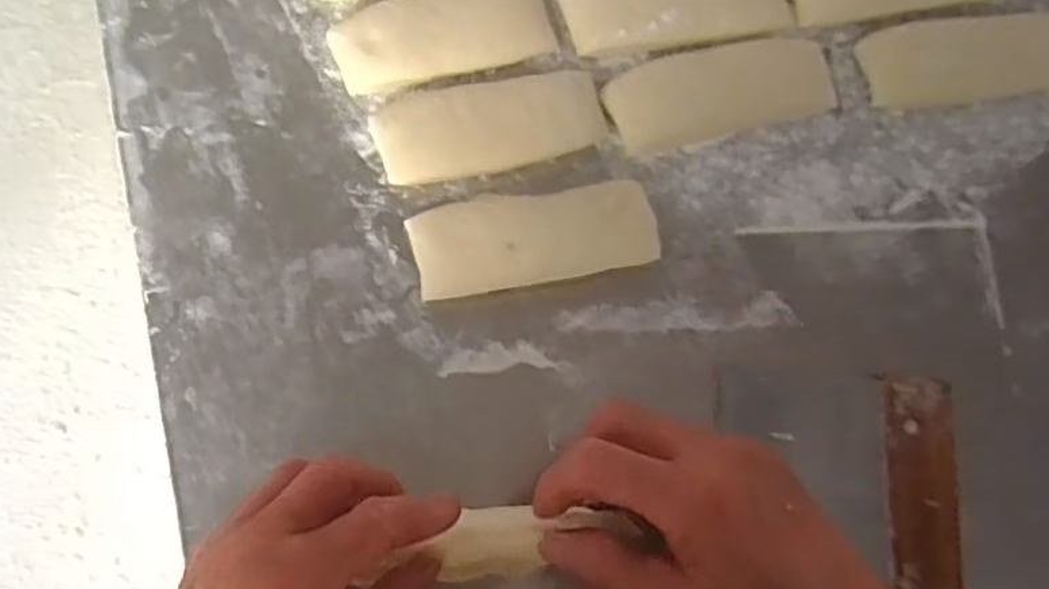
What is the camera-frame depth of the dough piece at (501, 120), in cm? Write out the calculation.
Opposite edges: (375, 144), (601, 108)
Physical span parallel to the image plane ≈ 12.2 cm
Span in pixels = √((601 − 375)² + (144 − 108)²) = 229 px
Focal length ≈ 840 px
Depth = focal length × physical span ÷ span in pixels = 840 × 12.2 ÷ 229 = 44.8 cm
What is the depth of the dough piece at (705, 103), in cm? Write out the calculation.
Opposite edges: (609, 118), (827, 65)
Physical span parallel to the image plane ≈ 12.4 cm
Span in pixels = √((827 − 609)² + (118 − 65)²) = 224 px
Depth = focal length × physical span ÷ span in pixels = 840 × 12.4 ÷ 224 = 46.5 cm
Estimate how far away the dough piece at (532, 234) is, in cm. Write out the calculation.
Opposite edges: (414, 257), (655, 217)
Physical span parallel to the image plane ≈ 12.6 cm
Span in pixels = √((655 − 414)² + (257 − 217)²) = 244 px
Depth = focal length × physical span ÷ span in pixels = 840 × 12.6 ÷ 244 = 43.4 cm
